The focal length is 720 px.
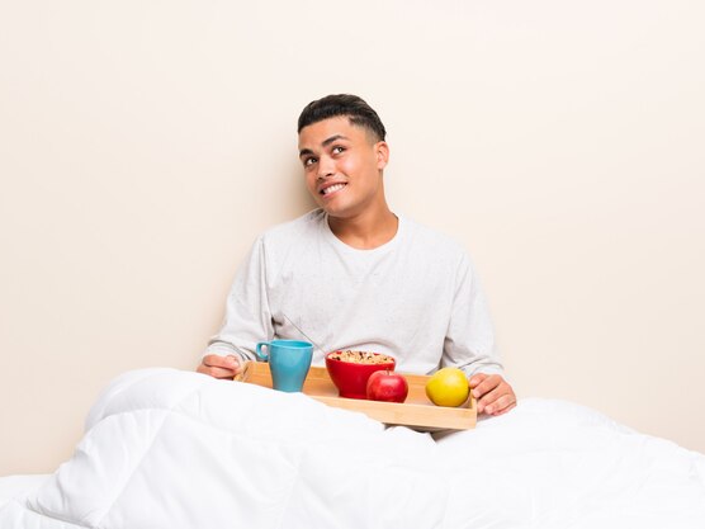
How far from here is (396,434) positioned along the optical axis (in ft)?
4.13

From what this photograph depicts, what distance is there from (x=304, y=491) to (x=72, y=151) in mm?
1301

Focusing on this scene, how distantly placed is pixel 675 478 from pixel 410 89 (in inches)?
46.6

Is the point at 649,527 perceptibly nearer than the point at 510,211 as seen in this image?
Yes

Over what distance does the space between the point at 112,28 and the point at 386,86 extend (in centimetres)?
75

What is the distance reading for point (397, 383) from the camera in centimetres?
142

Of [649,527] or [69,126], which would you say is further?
[69,126]

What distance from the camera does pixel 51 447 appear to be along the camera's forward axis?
6.41ft

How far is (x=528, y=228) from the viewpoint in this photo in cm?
196

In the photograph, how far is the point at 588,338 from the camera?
1965 millimetres

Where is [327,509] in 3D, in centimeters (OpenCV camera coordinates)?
(-3, 34, 100)

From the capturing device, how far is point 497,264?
6.44 ft

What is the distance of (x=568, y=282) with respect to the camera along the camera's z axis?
1964 millimetres

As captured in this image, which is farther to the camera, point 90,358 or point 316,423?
point 90,358

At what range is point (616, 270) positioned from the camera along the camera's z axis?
1.96m

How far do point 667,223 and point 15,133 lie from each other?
177 cm

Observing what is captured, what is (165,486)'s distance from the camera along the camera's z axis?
1.02 meters

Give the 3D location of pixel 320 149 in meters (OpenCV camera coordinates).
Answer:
(-0.08, -0.29, 1.79)

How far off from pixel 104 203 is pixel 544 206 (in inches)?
46.8

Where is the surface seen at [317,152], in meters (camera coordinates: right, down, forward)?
(-0.09, -0.28, 1.79)

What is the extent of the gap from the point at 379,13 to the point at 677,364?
125cm
